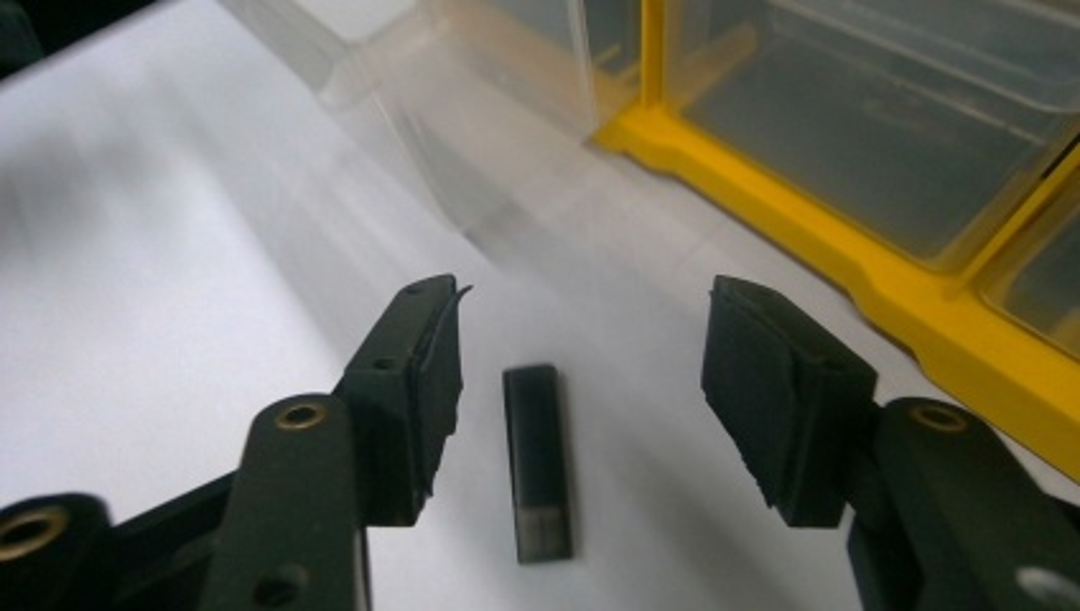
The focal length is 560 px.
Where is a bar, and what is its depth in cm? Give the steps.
Location: (533, 462)
Endpoints: (529, 365), (546, 560)
Apparent size = sqrt((546 - 529)^2 + (560 - 365)^2) = 196 px
Real size: about 5.9 cm
Depth = focal length * real size / apparent size = 560 * 5.9 / 196 = 16.9 cm
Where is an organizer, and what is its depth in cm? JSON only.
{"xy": [892, 154], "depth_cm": 14.8}
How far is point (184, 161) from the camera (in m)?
0.284
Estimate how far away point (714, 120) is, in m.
0.196
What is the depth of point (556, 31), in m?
0.169
